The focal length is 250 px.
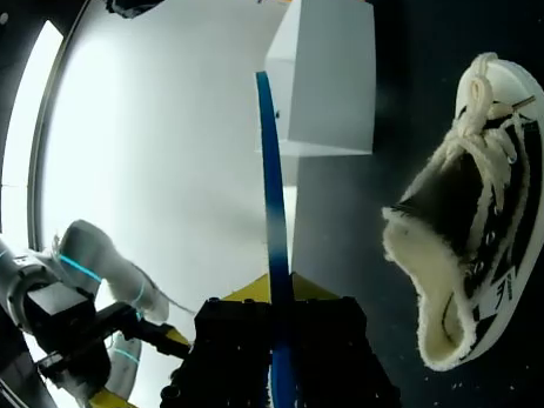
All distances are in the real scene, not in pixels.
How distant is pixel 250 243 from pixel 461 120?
1602mm

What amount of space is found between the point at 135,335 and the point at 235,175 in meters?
1.451

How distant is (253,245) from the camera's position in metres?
1.672

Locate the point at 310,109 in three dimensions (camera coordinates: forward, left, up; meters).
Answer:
(0.334, -0.055, 0.134)

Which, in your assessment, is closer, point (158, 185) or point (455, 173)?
point (455, 173)

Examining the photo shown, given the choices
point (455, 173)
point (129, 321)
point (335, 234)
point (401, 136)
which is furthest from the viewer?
point (335, 234)

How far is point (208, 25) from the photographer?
147.9 centimetres

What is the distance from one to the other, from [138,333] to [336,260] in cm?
37.4

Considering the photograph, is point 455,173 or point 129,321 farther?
point 129,321

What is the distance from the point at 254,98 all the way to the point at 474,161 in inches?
65.06

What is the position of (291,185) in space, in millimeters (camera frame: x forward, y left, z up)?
(1674, -134, 127)

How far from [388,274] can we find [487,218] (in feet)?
0.753

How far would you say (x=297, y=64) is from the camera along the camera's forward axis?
1.044 feet

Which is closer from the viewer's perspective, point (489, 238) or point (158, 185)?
point (489, 238)

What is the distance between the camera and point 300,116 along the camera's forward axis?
13.11 inches

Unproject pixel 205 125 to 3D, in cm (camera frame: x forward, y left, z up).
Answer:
(154.4, 44.6, 51.3)

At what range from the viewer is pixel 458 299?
0.099 meters

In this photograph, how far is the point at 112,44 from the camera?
52.66 inches

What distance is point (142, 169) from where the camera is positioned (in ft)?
4.869

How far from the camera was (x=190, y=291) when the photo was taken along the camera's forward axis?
160.7cm

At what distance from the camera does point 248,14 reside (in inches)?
60.20

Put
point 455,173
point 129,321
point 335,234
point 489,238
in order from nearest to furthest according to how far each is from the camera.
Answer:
point 489,238 → point 455,173 → point 129,321 → point 335,234

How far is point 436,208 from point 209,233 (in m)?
1.583
